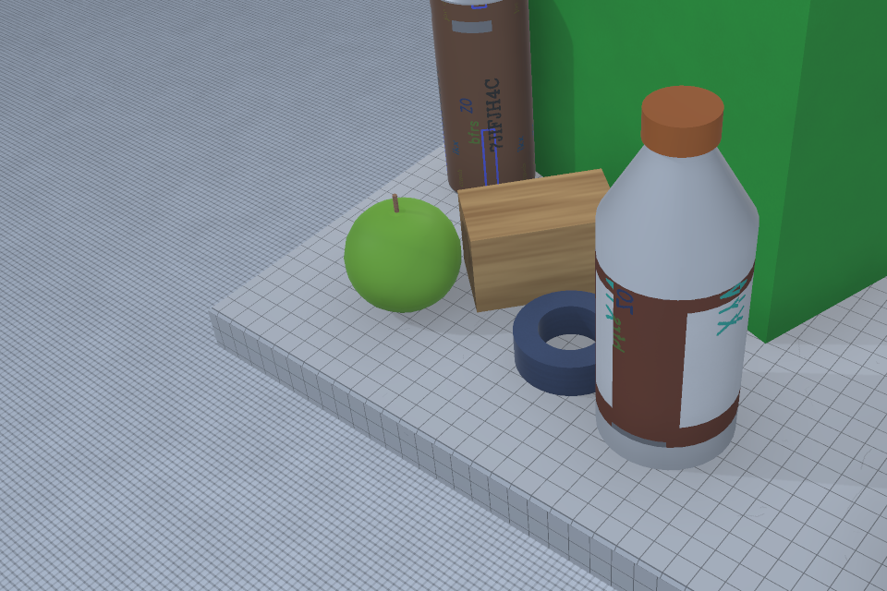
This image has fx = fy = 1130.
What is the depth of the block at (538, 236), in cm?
59.9
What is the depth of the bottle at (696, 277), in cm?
44.6
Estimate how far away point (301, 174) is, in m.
1.96
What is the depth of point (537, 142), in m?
0.68
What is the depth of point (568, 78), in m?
0.62
